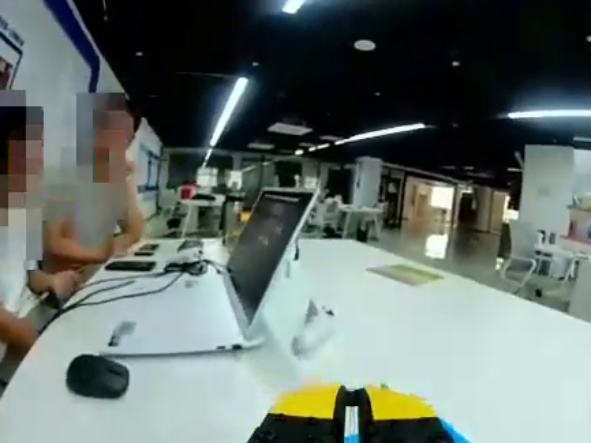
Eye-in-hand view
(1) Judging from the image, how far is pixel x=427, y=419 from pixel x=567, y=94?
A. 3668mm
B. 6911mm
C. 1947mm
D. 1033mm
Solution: A
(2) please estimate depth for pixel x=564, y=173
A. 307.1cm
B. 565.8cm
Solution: A
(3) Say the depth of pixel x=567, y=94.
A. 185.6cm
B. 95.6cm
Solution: A
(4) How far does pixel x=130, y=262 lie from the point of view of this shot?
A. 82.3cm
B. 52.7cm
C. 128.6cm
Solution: A
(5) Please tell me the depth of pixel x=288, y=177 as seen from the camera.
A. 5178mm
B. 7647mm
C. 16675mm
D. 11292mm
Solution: A
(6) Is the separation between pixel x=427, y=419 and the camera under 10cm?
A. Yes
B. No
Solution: A
